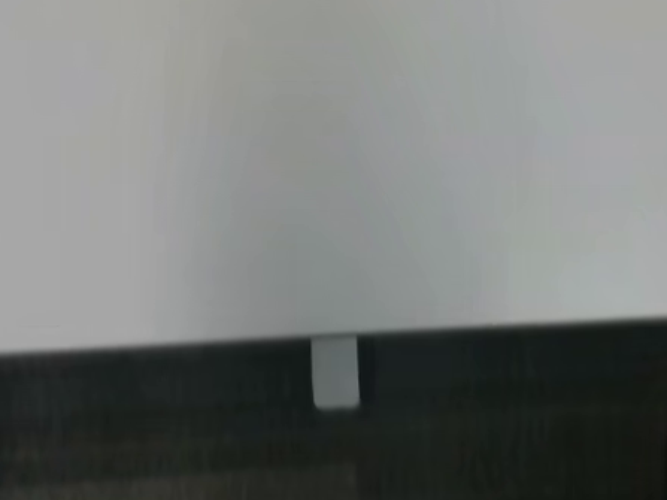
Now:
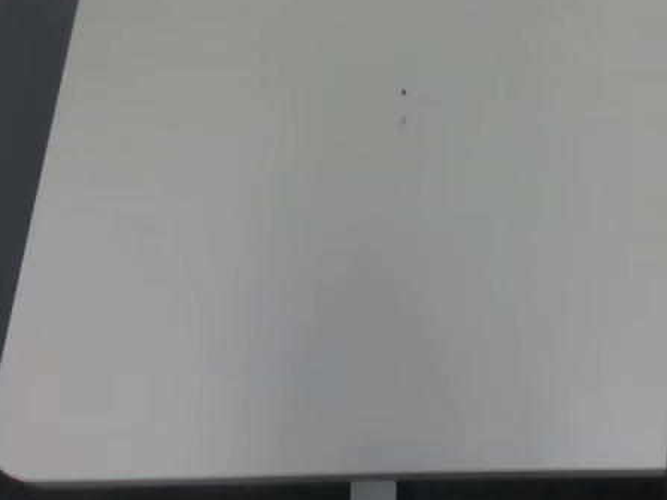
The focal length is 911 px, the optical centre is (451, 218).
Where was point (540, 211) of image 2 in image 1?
[485, 44]
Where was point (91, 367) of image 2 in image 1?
[6, 228]
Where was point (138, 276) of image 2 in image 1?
[45, 127]
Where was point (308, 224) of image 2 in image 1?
[229, 64]
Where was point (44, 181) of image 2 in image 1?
out of view
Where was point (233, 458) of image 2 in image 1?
[168, 320]
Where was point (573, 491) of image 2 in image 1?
hidden
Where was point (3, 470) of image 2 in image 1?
out of view
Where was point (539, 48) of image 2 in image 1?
out of view
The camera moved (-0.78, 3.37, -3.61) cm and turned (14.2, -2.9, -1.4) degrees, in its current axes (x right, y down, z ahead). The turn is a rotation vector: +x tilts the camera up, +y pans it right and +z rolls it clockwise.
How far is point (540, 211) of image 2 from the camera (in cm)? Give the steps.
In image 1: (485, 44)
Lens distortion: small
Without the rotation = (485, 44) rotated by (-14.2, 2.9, 1.4) degrees = (532, 273)
Shift in y = 273 − 211 = 62 px
Pixels from centre = 273 − 218 = 55 px
Depth = (focal length × move down − pixels from centre × move ahead) / shift = (911 × 3.37 − 55 × (-3.61)) / 62 = (3070.07 − (-198.55)) / 62 = 3268.62 / 62 = 52.7 cm
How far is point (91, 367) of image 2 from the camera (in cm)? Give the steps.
In image 1: (6, 228)
Lens distortion: small
Without the rotation = (6, 228) rotated by (-14.2, 2.9, 1.4) degrees = (46, 446)
Shift in y = 446 − 367 = 79 px
Pixels from centre = 446 − 218 = 228 px
Depth = (focal length × move down − pixels from centre × move ahead) / shift = (911 × 3.37 − 228 × (-3.61)) / 79 = (3070.07 − (-823.08)) / 79 = 3893.15 / 79 = 49.3 cm
